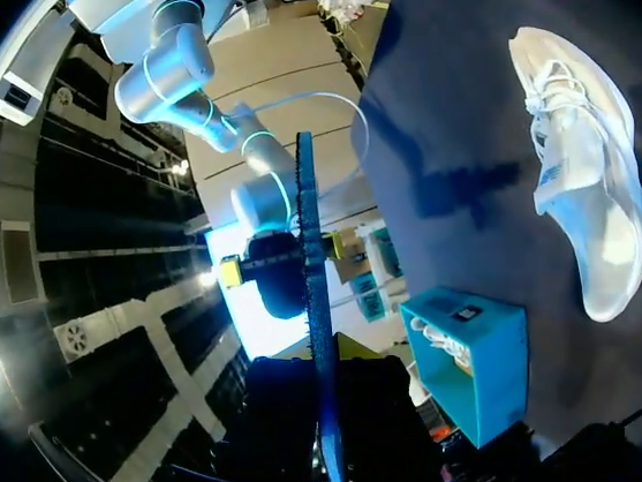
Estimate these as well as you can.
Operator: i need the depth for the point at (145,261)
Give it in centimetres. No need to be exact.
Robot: It's roughly 426 centimetres from the lens.
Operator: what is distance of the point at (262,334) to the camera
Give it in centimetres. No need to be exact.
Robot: 168 centimetres from the camera.
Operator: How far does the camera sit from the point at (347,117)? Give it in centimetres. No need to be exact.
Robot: It's 211 centimetres away.
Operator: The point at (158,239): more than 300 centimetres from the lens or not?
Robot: yes
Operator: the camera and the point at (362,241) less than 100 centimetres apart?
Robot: no
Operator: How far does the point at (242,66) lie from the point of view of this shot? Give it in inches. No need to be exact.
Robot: The depth is 77 inches.
